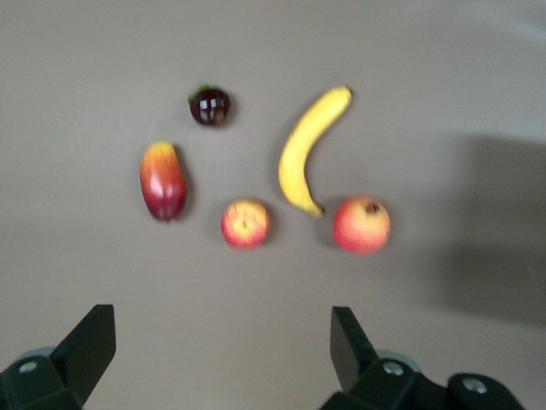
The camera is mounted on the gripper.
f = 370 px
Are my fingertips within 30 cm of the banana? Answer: no
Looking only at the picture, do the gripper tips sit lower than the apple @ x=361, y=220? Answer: yes
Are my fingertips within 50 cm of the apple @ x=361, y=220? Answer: yes
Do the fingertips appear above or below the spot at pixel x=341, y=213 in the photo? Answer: below
